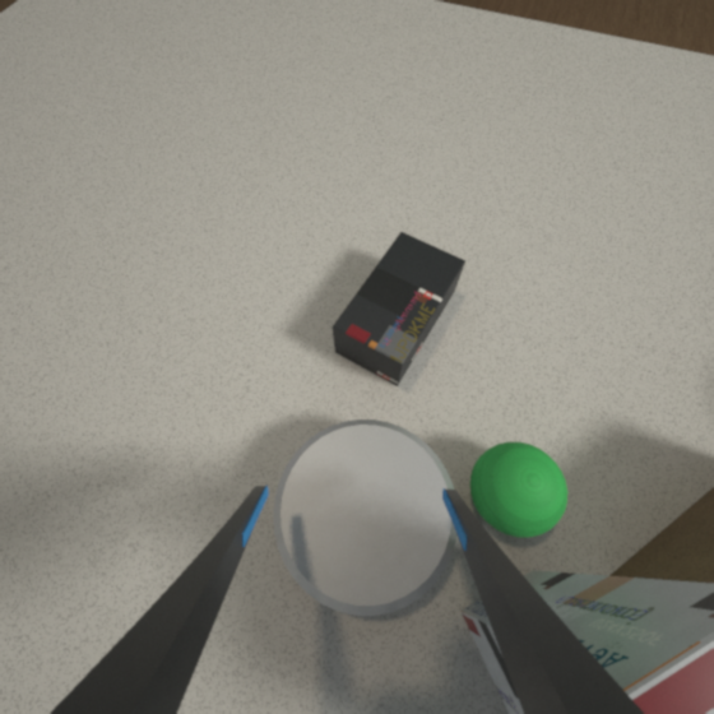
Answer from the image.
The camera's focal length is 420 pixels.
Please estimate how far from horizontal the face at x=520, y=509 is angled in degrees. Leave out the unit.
37
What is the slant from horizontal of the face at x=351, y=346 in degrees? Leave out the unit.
90
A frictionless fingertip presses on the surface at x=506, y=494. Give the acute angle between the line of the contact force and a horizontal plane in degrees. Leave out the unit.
55
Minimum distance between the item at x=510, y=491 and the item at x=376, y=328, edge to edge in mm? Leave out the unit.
60
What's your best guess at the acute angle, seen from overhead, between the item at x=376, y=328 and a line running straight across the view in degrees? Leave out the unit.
59
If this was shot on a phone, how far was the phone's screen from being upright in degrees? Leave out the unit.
64
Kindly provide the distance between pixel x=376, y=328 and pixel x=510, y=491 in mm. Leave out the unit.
105
